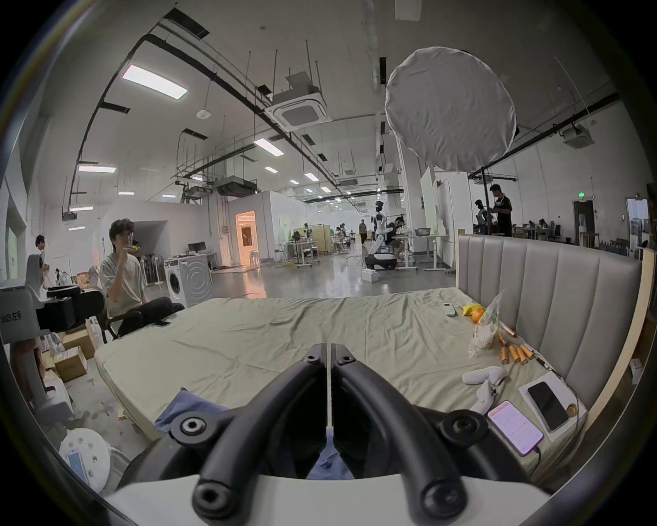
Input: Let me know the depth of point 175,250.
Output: 5.88 m
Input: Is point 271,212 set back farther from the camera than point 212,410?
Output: yes
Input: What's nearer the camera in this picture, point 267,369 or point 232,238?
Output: point 267,369
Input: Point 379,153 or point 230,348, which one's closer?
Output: point 230,348
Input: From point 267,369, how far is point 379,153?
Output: 8.11 m
